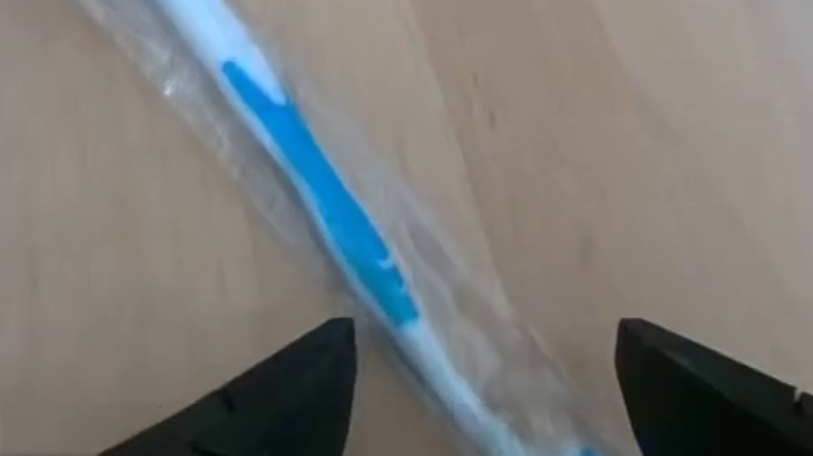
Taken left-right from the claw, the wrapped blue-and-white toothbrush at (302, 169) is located 3.5 centimeters left.
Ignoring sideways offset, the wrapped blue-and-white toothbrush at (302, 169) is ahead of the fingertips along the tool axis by 1.7 centimeters.
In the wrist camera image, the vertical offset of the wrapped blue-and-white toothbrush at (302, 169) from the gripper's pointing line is 2.9 centimeters up.
